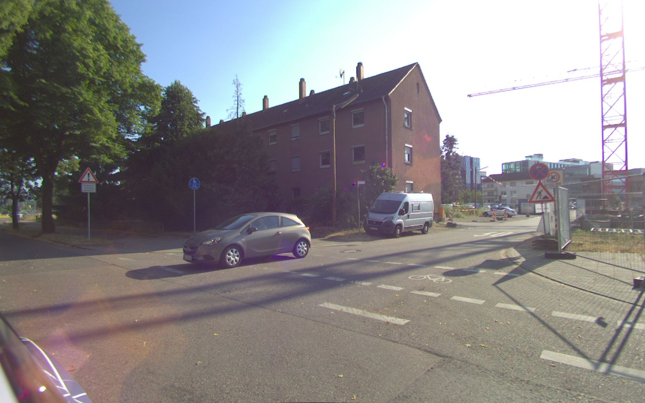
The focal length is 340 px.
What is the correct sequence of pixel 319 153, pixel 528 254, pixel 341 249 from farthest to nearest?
pixel 319 153 > pixel 341 249 > pixel 528 254

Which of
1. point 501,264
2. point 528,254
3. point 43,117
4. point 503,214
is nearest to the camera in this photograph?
point 501,264

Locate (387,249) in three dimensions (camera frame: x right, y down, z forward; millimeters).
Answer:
(2640, 1797, 12566)

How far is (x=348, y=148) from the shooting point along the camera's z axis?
1039 inches

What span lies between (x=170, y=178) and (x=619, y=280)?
19762 mm

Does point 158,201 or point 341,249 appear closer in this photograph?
point 341,249

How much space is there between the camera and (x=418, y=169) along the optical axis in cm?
2718

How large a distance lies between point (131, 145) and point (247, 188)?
42.4 ft

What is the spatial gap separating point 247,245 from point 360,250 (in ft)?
15.2

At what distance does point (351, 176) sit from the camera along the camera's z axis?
26.0 m

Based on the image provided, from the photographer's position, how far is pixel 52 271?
8.22m

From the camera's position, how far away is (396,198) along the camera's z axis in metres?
19.1

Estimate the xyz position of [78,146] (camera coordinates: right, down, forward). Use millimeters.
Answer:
(-15073, -3290, 21111)

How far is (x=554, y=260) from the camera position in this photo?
9.12m

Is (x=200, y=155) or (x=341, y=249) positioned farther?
(x=200, y=155)

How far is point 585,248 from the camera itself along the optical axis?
37.3 feet

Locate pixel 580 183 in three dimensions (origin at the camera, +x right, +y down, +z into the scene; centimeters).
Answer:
(654, -40, 835)

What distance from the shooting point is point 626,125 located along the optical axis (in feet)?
107

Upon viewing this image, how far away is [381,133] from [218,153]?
11.6 metres

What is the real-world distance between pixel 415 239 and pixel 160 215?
51.5 ft

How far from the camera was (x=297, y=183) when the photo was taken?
1179 inches

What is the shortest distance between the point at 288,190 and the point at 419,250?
65.0 feet

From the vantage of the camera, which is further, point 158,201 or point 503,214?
point 503,214
